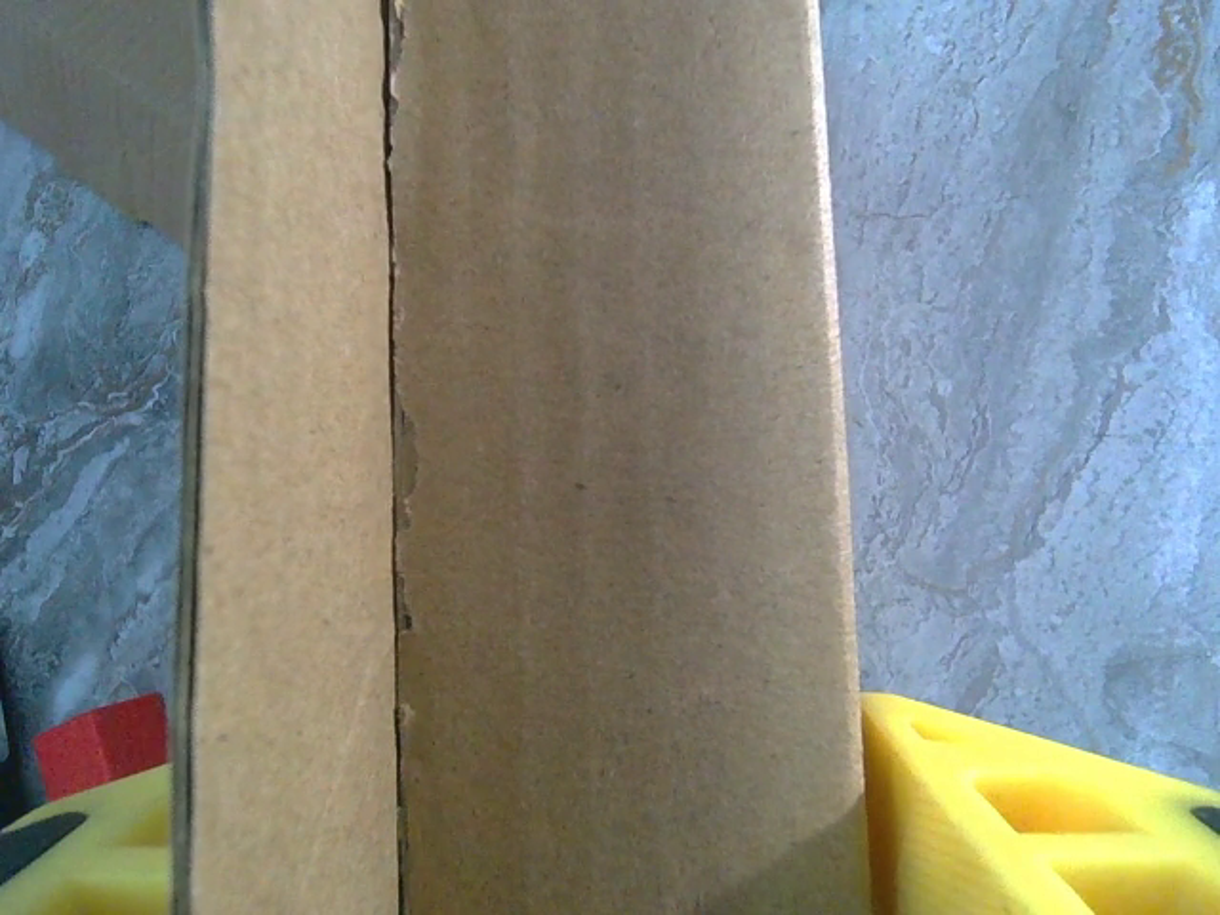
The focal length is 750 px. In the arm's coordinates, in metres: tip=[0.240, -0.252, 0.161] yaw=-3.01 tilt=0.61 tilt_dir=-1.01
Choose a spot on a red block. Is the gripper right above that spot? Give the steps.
Red block: at (103, 744)
Spot straight below the gripper: (629, 740)
Error right in the picture ≈ -0.222 m
Error up in the picture ≈ -0.047 m
Picture right, in the arm's axes = (cos(yaw), sin(yaw)) = (cos(-3.01), sin(-3.01)) = (-0.991, -0.131)
Picture up, in the arm's axes = (-sin(yaw), cos(yaw)) = (0.131, -0.991)
Move = error right × picture right + error up × picture up = -0.222 × (-0.991, -0.131) + (-0.047) × (0.131, -0.991) = (0.214, 0.076) m
Target = tip + move = (0.240, -0.252) + (0.214, 0.076) = (0.454, -0.176) m
Distance to move = √(0.214² + 0.076²) = 0.227 m
Lined up (within 0.02 m)? 0.227 ≥ 0.02, so no
